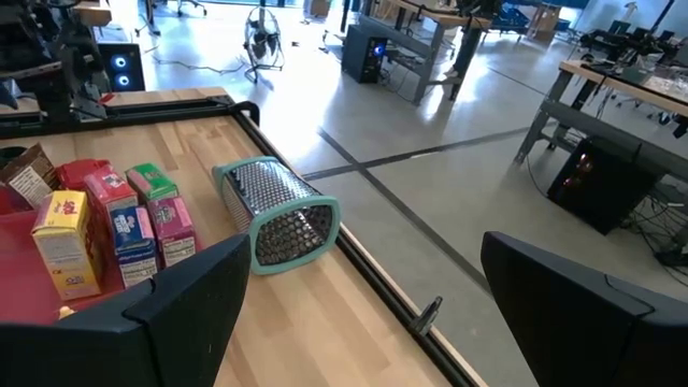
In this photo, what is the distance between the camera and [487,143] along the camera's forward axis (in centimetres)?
313.3

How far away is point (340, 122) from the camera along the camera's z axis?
2911 millimetres

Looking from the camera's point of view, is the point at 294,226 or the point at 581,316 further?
the point at 294,226

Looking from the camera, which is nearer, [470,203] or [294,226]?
[294,226]

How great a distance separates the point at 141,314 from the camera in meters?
0.06

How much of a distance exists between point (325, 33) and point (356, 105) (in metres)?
2.00

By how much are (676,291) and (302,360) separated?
2.59 metres

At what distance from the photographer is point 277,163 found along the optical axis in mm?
628

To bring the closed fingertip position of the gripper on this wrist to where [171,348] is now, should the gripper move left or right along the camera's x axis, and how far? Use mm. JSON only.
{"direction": "left", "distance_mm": 43}

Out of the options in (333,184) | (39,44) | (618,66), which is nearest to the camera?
(39,44)

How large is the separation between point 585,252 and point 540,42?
5362 mm

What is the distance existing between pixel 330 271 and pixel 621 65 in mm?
2993

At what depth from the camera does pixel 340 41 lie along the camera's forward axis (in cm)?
462.6

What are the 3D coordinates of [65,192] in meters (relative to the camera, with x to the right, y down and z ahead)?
(-0.339, 0.002, 0.422)

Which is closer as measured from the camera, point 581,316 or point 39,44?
point 581,316

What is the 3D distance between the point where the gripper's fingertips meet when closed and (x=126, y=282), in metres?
0.41

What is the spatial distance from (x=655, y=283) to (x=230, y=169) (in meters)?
2.58

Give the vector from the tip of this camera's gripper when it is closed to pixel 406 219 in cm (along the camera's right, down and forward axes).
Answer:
(37.2, 15.2, 196.6)

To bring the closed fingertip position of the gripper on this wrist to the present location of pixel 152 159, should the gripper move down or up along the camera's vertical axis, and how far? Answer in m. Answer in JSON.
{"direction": "up", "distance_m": 0.083}

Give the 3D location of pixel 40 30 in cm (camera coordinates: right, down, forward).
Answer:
(-50.5, -26.8, 57.8)

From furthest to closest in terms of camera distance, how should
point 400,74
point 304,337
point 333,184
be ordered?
point 400,74 > point 333,184 > point 304,337

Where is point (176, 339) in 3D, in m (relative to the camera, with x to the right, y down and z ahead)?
(-0.032, 0.029, 0.067)

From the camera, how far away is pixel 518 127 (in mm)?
3568

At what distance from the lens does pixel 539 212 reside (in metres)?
2.41

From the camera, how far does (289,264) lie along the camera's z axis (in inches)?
21.76

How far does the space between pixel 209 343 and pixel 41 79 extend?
2.282 ft

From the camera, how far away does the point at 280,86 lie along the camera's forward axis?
3237 mm
